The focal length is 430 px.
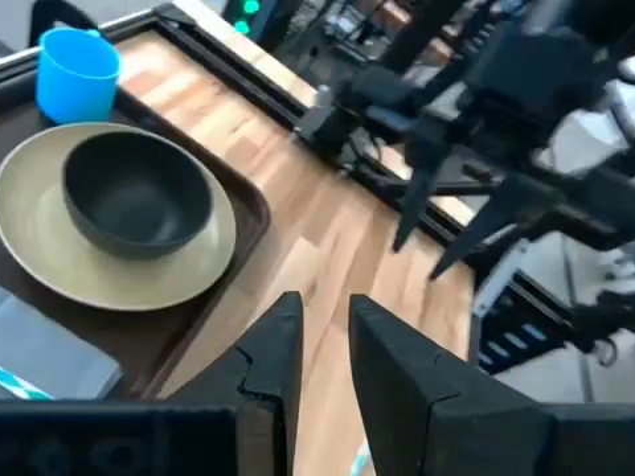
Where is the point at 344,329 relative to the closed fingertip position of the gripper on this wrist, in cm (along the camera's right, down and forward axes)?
(3.2, 10.3, 46.4)

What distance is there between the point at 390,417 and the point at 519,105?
0.724 ft

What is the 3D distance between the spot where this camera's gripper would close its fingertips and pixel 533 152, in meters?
0.218

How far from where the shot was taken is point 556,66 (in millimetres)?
223

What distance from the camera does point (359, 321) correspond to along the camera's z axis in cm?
9.2

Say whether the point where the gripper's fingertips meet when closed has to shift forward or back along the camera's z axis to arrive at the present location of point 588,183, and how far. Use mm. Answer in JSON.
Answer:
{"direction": "forward", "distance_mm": 159}

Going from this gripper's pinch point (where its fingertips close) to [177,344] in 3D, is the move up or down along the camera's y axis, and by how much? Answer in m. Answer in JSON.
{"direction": "down", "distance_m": 0.087}

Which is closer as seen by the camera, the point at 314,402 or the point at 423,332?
the point at 314,402

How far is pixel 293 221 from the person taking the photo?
0.639m

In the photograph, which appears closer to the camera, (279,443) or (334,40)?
(279,443)

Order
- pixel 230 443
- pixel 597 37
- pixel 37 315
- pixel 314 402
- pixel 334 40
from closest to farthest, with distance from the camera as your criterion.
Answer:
pixel 230 443 < pixel 597 37 < pixel 37 315 < pixel 314 402 < pixel 334 40

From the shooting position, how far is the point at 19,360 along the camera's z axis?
342 millimetres

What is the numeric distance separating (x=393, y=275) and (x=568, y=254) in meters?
3.200

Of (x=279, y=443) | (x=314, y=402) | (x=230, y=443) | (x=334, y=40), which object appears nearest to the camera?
(x=230, y=443)

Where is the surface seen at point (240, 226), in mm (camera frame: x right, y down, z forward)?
(-105, -15, 572)

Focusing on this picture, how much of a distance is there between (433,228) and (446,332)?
211 millimetres

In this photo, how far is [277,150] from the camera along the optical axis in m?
0.720

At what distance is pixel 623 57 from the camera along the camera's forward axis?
250 millimetres

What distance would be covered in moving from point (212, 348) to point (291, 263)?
0.578ft

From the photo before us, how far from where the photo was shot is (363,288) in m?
0.639

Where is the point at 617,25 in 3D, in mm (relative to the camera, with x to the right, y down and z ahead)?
(163, -115, 242)

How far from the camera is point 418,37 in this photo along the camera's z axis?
0.588m

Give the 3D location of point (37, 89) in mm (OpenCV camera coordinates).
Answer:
(-332, -177, 487)

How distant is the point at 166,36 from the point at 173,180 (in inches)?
15.22

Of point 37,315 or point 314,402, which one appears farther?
point 314,402

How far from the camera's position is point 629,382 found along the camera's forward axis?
281.1cm

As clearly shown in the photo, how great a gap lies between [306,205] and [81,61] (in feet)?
1.190
